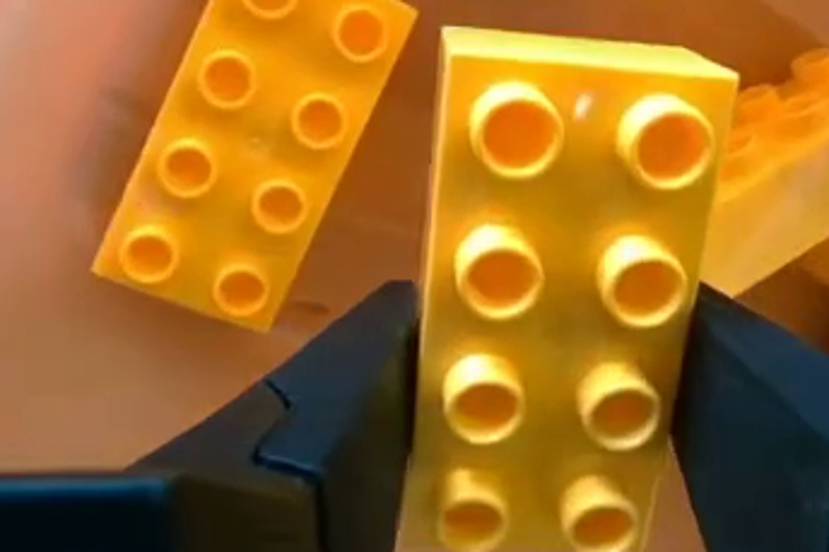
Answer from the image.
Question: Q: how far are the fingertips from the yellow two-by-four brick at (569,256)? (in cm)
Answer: 2.4 cm

